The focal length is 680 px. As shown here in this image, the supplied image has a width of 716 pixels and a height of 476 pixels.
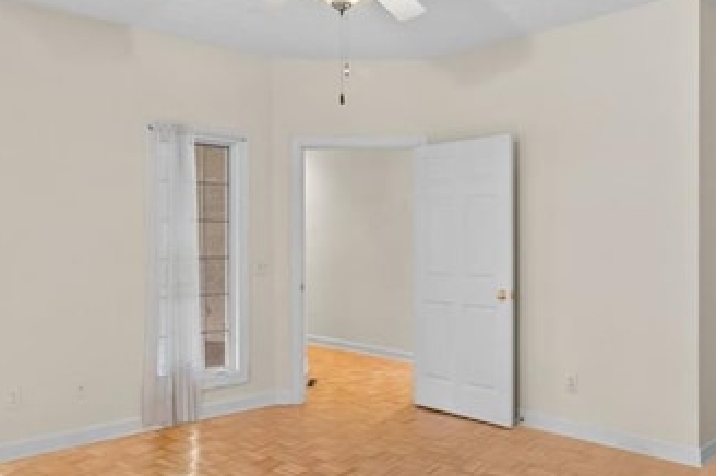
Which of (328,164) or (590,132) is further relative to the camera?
(328,164)

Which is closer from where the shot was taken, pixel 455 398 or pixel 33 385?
pixel 33 385

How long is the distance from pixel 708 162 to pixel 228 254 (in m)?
3.36

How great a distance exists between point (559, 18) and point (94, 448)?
4.01m

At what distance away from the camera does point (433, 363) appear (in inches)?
203

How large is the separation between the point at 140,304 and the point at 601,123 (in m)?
3.28

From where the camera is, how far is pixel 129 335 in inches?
180

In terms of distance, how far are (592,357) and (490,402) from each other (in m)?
0.79

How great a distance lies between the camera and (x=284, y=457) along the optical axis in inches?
160

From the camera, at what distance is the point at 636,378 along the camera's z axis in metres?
4.19

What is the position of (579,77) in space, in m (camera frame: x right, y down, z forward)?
(1.44, -1.04, 4.48)

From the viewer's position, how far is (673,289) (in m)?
4.04

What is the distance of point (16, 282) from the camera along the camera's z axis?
406 cm

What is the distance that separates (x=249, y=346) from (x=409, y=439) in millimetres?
1498

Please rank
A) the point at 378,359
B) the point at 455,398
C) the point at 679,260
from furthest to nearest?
the point at 378,359 → the point at 455,398 → the point at 679,260

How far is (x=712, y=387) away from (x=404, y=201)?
3927 millimetres

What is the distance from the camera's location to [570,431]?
447 centimetres

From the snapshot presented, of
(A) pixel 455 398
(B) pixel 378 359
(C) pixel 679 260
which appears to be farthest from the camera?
(B) pixel 378 359

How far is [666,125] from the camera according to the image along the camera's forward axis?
4.08 m

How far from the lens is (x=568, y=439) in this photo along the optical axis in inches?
173

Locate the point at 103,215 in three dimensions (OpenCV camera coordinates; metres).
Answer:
(-1.68, -0.15, 4.46)

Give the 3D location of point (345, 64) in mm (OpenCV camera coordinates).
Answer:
(-95, -1331, 5268)

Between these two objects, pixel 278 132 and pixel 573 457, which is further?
pixel 278 132
